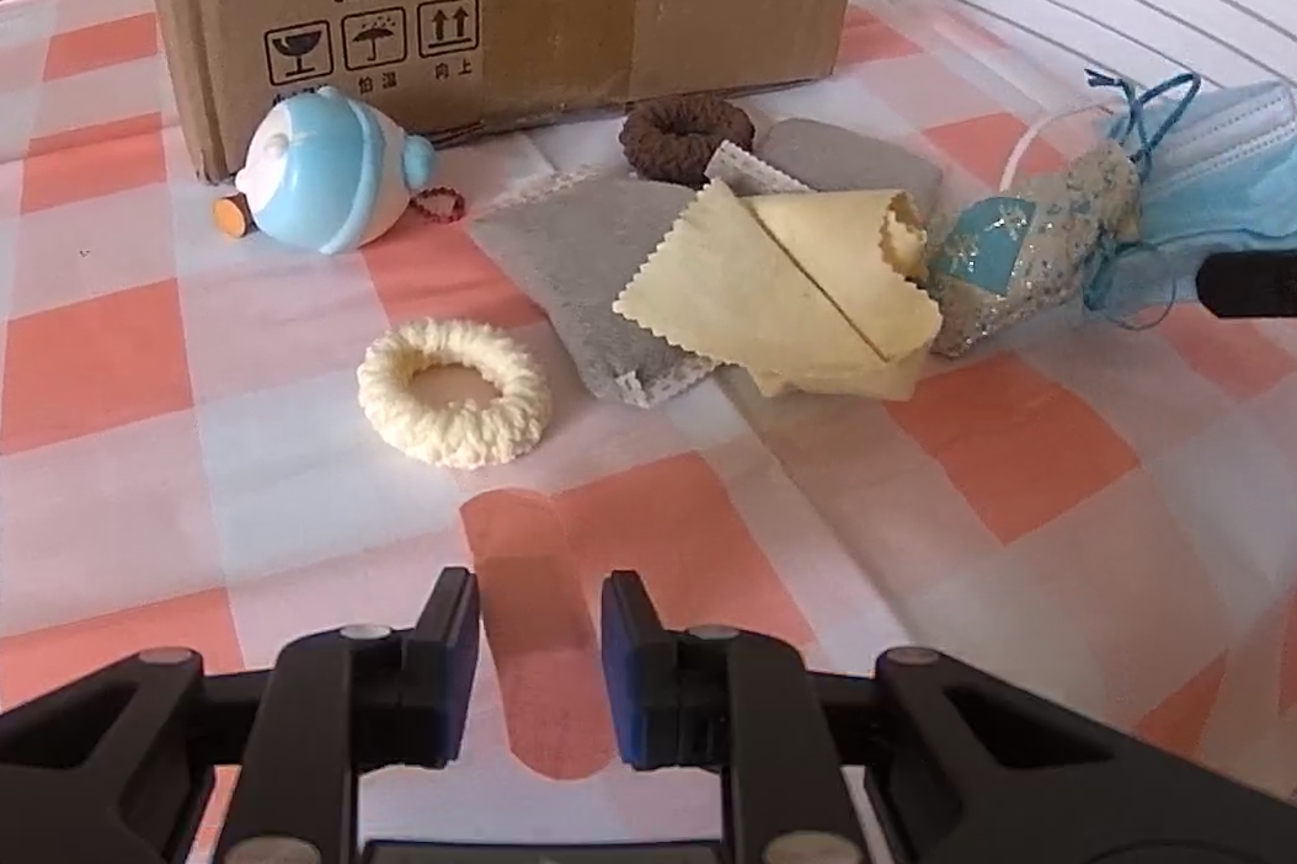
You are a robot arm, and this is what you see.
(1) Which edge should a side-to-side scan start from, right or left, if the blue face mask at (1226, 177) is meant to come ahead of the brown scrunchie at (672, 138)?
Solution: right
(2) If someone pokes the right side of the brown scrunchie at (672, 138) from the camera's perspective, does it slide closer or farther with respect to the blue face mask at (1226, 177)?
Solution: farther
